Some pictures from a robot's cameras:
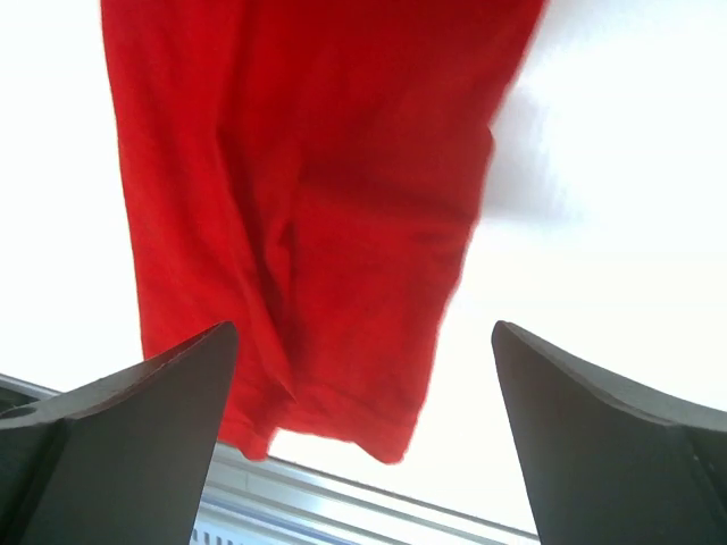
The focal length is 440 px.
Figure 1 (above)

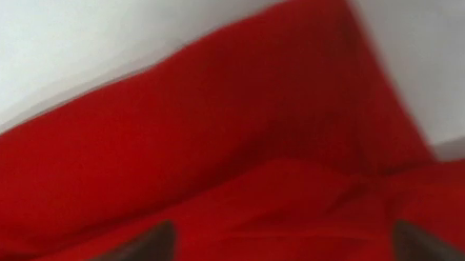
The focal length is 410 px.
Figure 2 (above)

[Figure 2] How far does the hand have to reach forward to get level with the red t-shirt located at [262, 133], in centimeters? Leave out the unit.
6.2
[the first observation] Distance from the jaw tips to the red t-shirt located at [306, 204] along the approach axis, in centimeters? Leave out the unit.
9.0
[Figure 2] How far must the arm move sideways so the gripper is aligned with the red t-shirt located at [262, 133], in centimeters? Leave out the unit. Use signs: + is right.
-0.9
